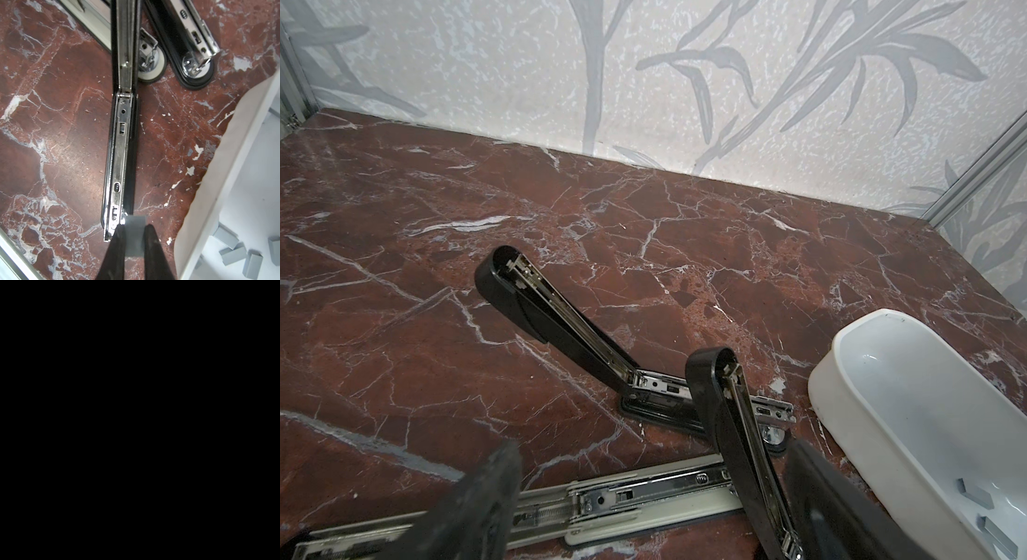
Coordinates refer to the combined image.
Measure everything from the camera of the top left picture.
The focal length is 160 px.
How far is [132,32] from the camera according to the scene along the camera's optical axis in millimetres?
122

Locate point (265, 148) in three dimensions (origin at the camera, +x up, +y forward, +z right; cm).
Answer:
(-0.9, 18.2, 13.9)

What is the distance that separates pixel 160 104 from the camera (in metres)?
0.183

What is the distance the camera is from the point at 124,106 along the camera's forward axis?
15.7cm

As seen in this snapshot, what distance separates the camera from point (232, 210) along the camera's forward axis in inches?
7.26

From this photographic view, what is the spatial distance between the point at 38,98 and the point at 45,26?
0.262 ft

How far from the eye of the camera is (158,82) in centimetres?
18.2

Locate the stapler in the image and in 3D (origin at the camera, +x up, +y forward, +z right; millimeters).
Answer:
(119,158), at (-17, 157, -21)

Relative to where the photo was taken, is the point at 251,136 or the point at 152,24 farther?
the point at 152,24

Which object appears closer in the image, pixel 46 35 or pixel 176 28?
pixel 176 28

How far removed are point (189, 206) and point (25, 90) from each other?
0.233 metres

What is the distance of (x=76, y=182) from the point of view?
0.186 metres

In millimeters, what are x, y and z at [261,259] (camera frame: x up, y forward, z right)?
(-123, 179, 133)

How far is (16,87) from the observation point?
0.604 ft

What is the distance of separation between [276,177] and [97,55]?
0.782 feet

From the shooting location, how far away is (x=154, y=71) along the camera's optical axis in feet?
0.570

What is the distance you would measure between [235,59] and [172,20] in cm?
8.2

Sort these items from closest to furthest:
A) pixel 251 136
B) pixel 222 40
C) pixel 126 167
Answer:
pixel 251 136 < pixel 126 167 < pixel 222 40
